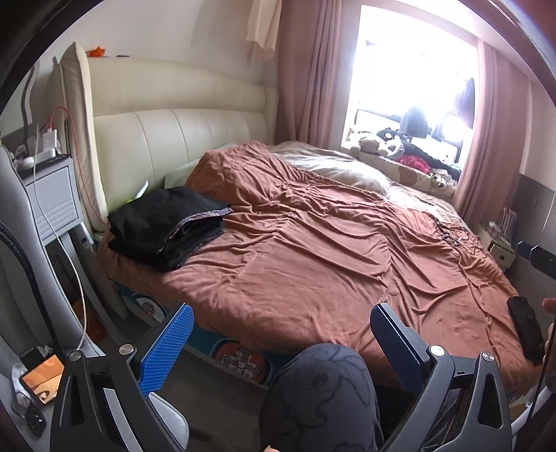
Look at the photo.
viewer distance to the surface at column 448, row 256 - 27.8 in
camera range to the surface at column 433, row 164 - 63.4 in
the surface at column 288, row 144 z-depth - 59.5 in
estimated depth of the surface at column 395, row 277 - 22.2 in
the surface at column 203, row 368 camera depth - 27.9 in
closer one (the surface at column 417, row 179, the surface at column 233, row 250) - The surface at column 233, row 250
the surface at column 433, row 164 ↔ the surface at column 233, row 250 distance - 82.5 in
